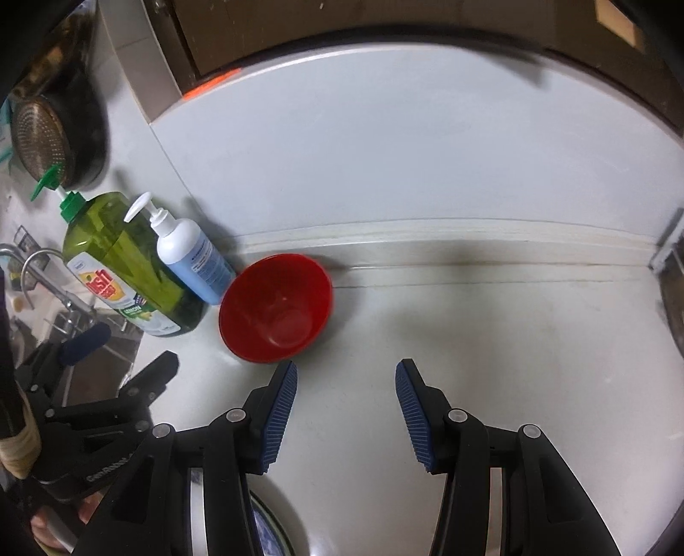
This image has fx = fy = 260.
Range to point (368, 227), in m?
Maybe 0.290 m.
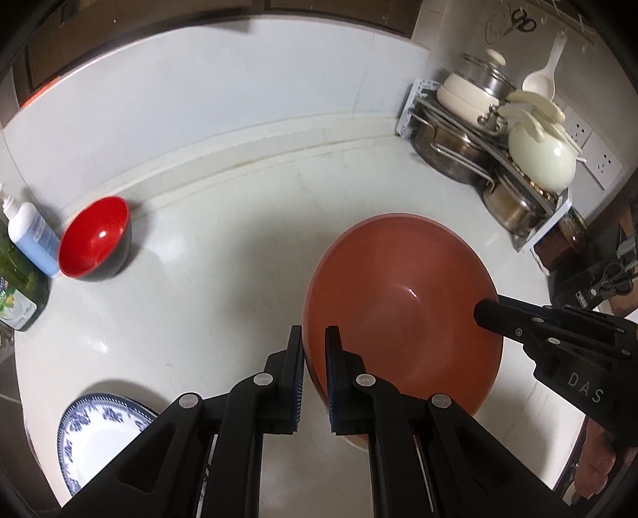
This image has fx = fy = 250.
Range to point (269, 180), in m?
Maybe 0.359 m.
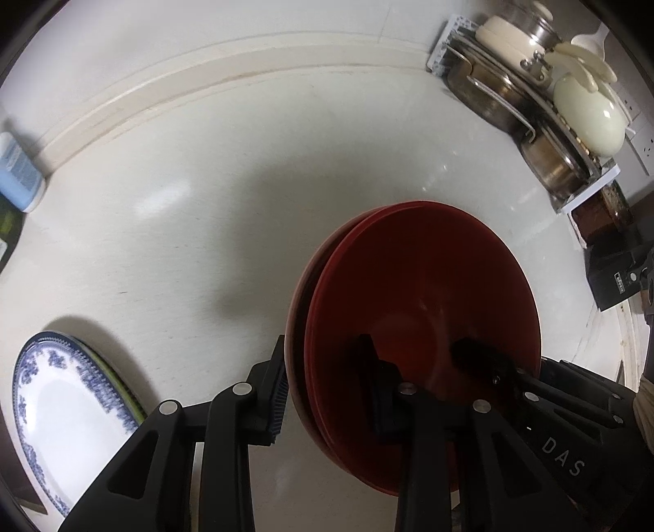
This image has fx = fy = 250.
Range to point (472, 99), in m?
Maybe 0.317 m.
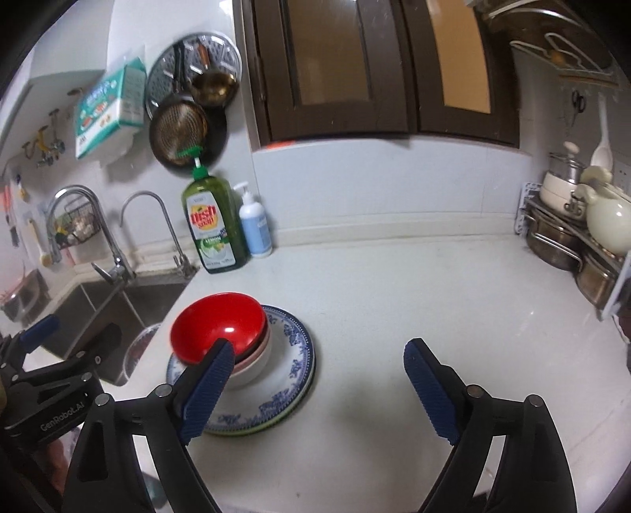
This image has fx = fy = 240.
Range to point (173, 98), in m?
Maybe 0.380 m.
